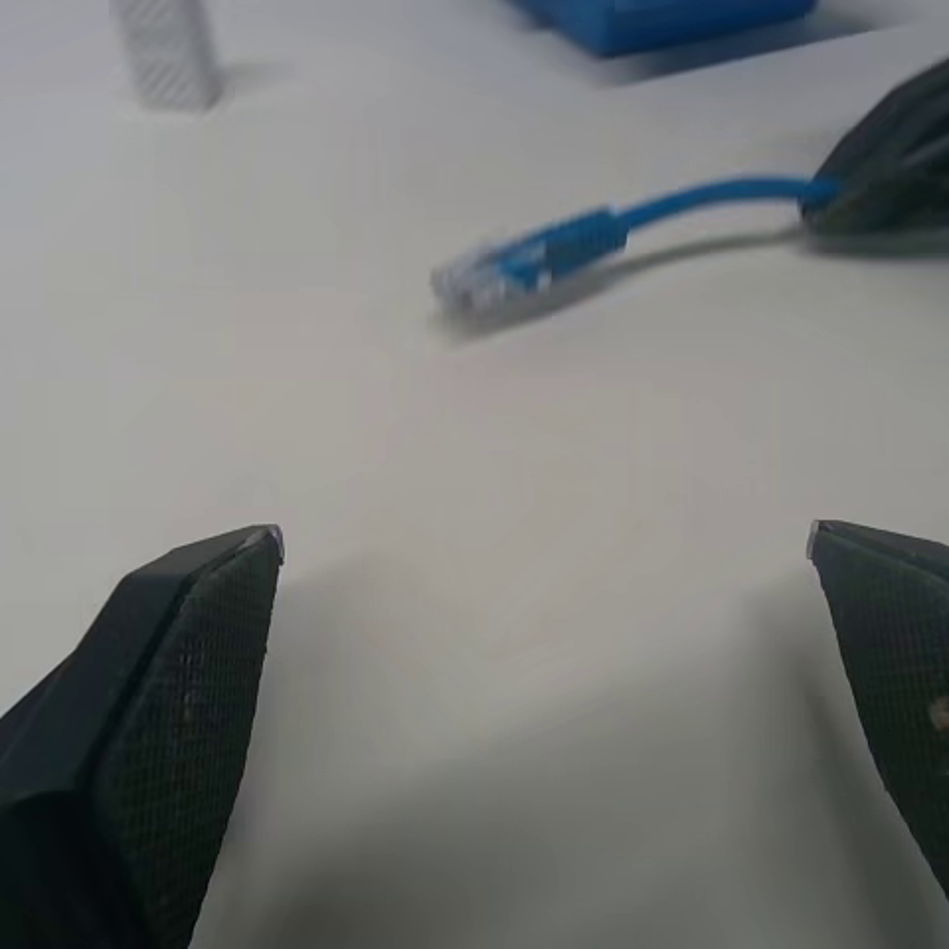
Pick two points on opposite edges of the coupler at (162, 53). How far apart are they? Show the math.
Real size ≈ 2.6 cm
Edge pixels: (128, 62), (213, 42)
Apparent size = √((213 − 128)² + (62 − 42)²) = 87 px
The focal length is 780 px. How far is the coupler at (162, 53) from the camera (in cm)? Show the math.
Distance from the camera = focal length × real size ÷ apparent size = 780 × 2.6 ÷ 87 = 23.3 cm
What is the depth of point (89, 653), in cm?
6.6
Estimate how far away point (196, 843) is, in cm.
7.2
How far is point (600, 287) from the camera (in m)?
0.176
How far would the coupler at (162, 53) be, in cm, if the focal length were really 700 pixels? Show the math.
Distance from the camera = focal length × real size ÷ apparent size = 700 × 2.6 ÷ 87 = 20.9 cm
